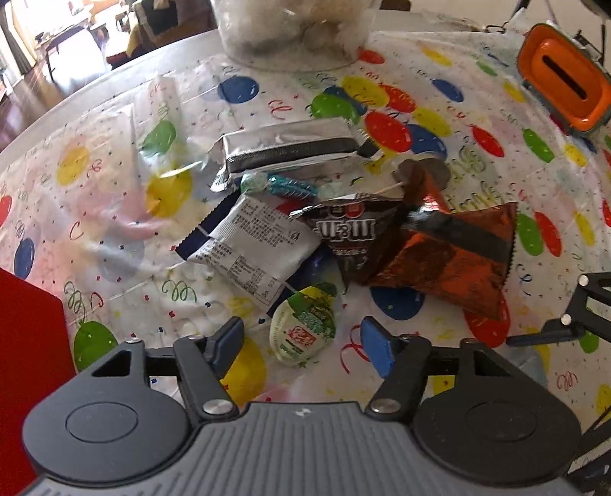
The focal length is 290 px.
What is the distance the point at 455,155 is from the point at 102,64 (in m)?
2.88

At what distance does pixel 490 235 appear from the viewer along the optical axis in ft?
0.45

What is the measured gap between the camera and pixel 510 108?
0.913 ft

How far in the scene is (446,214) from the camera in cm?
14.0

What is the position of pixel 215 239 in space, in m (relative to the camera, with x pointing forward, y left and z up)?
(0.165, 0.051, 0.009)

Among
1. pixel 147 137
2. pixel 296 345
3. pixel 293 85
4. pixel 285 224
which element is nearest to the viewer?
pixel 296 345

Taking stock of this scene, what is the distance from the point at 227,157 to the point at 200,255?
73 millimetres

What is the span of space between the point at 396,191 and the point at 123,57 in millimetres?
2336

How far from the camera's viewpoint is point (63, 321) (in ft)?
0.49

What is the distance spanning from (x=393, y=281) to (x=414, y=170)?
0.07 m

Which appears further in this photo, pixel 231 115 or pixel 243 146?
pixel 231 115

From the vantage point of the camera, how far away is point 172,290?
16.9 centimetres

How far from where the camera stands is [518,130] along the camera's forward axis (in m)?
0.26

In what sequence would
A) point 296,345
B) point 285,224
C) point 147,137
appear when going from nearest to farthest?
1. point 296,345
2. point 285,224
3. point 147,137

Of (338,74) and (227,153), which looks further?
(338,74)

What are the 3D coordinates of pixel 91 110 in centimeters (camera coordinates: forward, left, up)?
(24.6, 25.8, 17.7)

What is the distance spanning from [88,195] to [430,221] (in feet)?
0.87

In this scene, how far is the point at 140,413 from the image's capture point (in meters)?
0.05

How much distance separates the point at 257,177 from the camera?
18.1cm

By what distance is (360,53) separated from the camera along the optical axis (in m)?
0.28

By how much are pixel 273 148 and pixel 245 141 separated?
2.2 cm

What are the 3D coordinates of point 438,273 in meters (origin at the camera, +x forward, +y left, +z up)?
(0.147, -0.076, -0.010)

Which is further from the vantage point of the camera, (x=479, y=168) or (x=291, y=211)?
(x=479, y=168)
